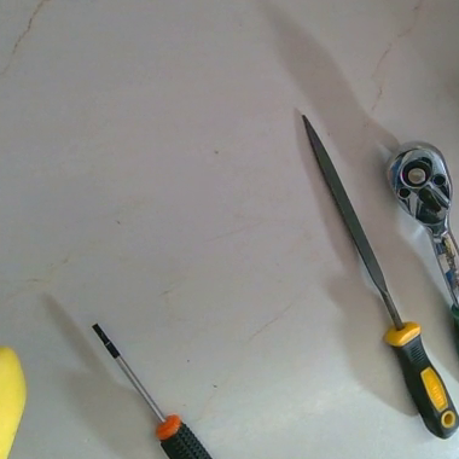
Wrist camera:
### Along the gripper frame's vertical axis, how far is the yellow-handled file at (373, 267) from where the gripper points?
down: 2.4 inches

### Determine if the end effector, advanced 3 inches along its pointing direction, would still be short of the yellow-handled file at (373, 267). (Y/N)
Y

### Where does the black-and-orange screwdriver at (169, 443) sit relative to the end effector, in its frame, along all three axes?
left: 1.4 inches / down: 4.0 inches / forward: 2.3 inches

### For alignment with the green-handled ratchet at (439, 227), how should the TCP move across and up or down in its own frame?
right: 3.5 inches / down: 1.7 inches

